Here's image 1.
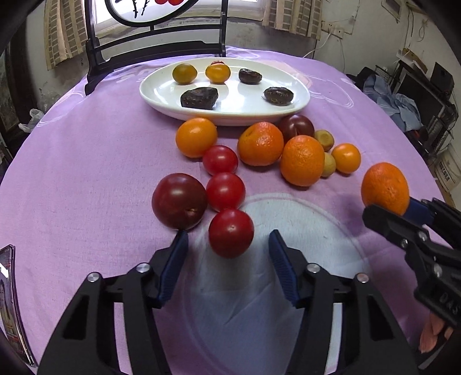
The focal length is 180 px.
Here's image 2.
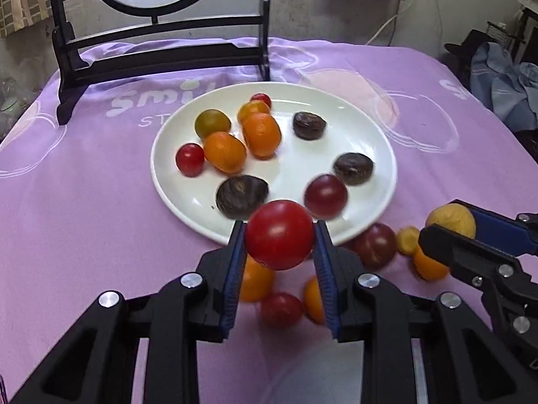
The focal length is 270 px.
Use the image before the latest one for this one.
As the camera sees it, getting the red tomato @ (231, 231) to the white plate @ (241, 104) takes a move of 1.6 centimeters right, 14.2 centimeters up and 12.1 centimeters forward.
